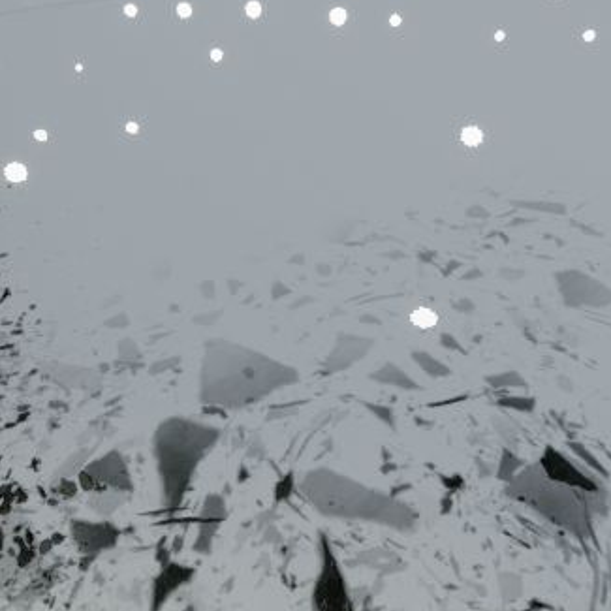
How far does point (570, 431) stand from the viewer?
3.40 meters

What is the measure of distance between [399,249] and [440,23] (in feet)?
20.1

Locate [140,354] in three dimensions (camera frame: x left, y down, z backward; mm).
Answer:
(1082, 318, -4013)

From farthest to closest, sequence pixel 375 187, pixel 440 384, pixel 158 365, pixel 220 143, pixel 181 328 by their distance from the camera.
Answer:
pixel 220 143 > pixel 375 187 > pixel 181 328 > pixel 158 365 > pixel 440 384

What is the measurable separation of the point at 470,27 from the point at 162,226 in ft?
21.3

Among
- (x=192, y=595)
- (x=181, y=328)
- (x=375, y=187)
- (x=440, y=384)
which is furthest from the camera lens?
(x=375, y=187)

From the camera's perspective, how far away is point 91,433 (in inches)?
140

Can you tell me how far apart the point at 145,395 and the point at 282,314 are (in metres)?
1.07

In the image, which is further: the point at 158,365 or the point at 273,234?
the point at 273,234

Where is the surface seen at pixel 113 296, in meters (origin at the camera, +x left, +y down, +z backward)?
(1.40, -0.07, -4.48)

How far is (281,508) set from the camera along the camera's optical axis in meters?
3.12

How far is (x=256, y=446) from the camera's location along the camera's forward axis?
342 centimetres

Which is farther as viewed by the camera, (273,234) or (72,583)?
(273,234)

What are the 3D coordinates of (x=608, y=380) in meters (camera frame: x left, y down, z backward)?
(-1.87, 0.46, -3.65)

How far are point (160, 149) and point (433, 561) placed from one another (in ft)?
16.1

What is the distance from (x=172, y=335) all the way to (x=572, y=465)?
261 centimetres

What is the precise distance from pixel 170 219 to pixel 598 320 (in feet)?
11.5

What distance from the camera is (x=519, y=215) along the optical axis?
5080 mm

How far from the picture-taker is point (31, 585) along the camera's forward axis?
2.89m

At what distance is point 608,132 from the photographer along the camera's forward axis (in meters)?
6.21

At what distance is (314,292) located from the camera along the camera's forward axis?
4421 millimetres

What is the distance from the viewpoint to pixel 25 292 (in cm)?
456
